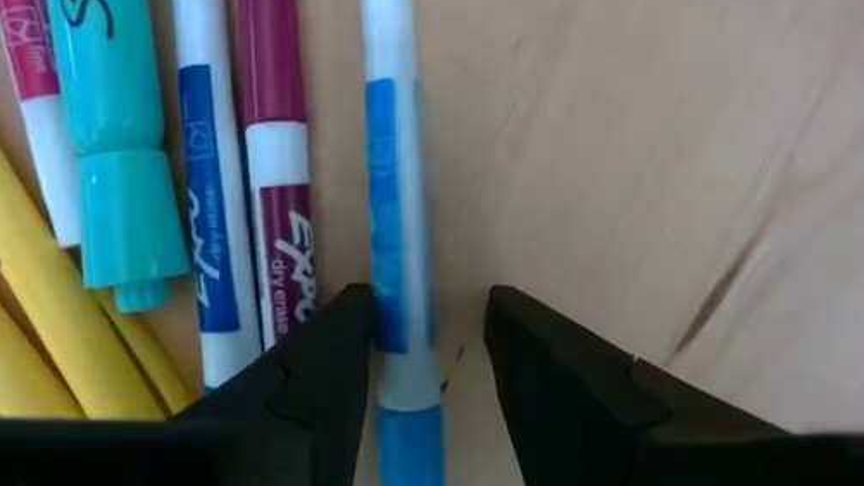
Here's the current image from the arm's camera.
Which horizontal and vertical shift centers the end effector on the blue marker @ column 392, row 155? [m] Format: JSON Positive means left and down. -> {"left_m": 0.005, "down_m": -0.030}
